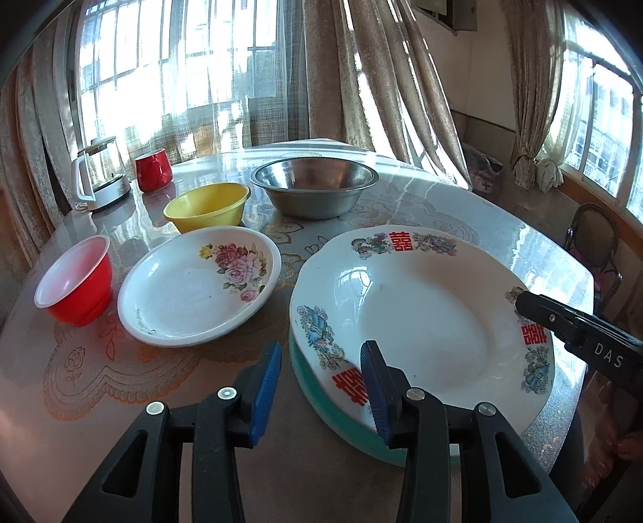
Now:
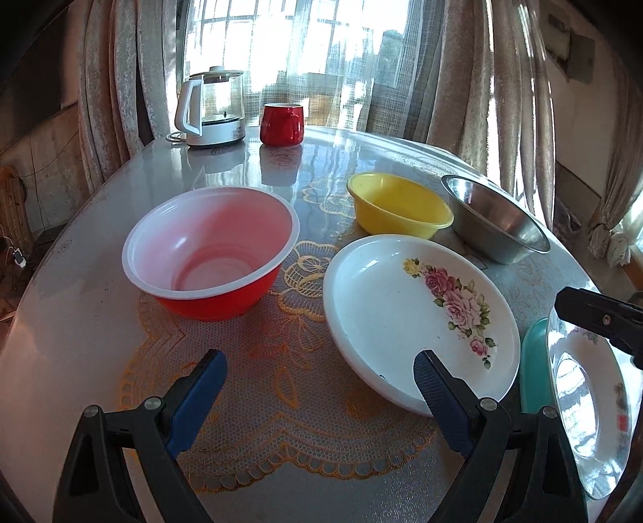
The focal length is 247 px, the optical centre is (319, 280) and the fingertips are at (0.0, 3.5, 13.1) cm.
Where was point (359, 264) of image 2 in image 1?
[155, 264]
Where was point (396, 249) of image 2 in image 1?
[191, 243]
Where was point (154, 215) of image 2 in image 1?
[49, 273]
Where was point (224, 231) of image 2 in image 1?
[90, 269]
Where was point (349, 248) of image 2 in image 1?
[148, 255]
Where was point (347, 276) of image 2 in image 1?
[142, 276]
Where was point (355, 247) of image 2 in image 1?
[152, 253]
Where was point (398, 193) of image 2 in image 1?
[217, 197]
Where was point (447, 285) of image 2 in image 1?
[235, 255]
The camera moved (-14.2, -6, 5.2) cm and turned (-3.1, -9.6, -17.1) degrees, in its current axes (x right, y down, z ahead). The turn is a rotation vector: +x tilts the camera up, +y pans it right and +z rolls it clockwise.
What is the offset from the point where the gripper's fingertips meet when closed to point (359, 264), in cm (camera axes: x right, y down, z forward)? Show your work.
Match in image 1: (155, 264)
Lens distortion: too large to triangulate
Depth by eye ≈ 17.5 cm
Right of the camera = (x - centre x) × depth / focal length = (359 - 319) × 17.5 / 247 = 2.8 cm
Down from the camera = (y - centre y) × depth / focal length = (264 - 280) × 17.5 / 247 = -1.1 cm
From the fingertips = (right, down, depth) - fingertips = (2.8, -1.1, 17.5) - (0.0, 3.5, 13.1) = (2.8, -4.6, 4.4) cm
Between the fingers? no
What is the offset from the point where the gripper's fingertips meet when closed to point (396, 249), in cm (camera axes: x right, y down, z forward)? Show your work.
Match in image 1: (191, 243)
Lens distortion: too large to triangulate
Depth by eye ≈ 19.9 cm
Right of the camera ≈ 6.5 cm
Down from the camera ≈ -2.6 cm
From the fingertips = (right, down, depth) - fingertips = (6.5, -2.6, 19.9) - (0.0, 3.5, 13.1) = (6.5, -6.1, 6.8) cm
Between the fingers? no
